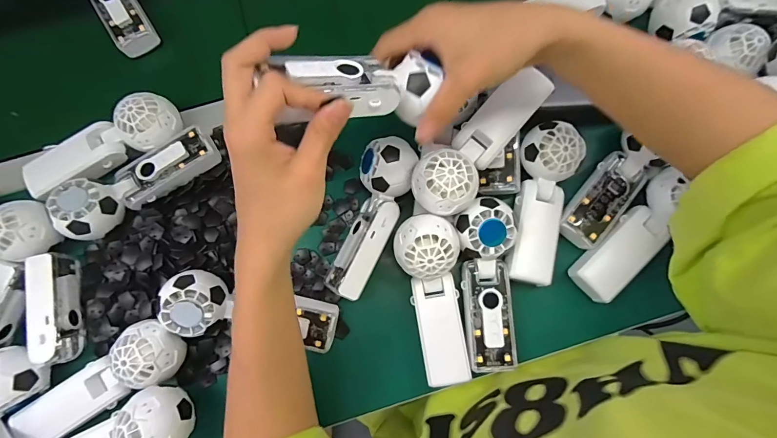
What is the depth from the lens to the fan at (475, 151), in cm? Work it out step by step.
Opposite edges: (529, 67), (426, 210)
Physical size across the view ≈ 17.4 cm
Apparent size = sqrt((529 - 426)^2 + (210 - 67)^2) = 176 px
Focal length ≈ 370 px
Distance = focal length * physical size / apparent size = 370 * 17.4 / 176 = 36.6 cm
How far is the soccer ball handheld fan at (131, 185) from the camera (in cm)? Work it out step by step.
Opposite edges: (52, 225), (219, 151)
Physical size across the view ≈ 19.4 cm
Apparent size = sqrt((219 - 52)^2 + (225 - 151)^2) = 183 px
Distance = focal length * physical size / apparent size = 370 * 19.4 / 183 = 39.2 cm
